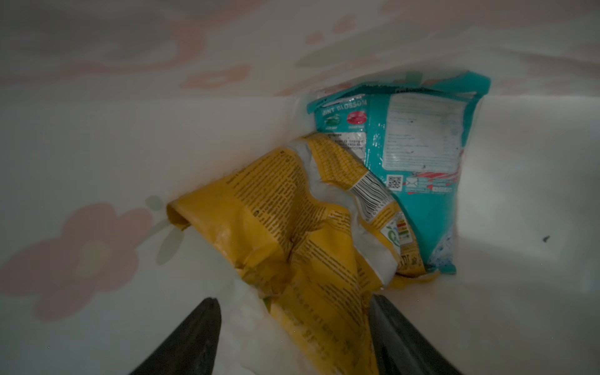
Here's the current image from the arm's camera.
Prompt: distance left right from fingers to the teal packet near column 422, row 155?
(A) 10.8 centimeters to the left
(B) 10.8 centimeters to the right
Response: B

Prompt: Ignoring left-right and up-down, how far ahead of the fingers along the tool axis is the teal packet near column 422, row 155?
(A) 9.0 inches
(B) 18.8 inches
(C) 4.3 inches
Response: C

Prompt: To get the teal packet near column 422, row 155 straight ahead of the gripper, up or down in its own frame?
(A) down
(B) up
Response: B

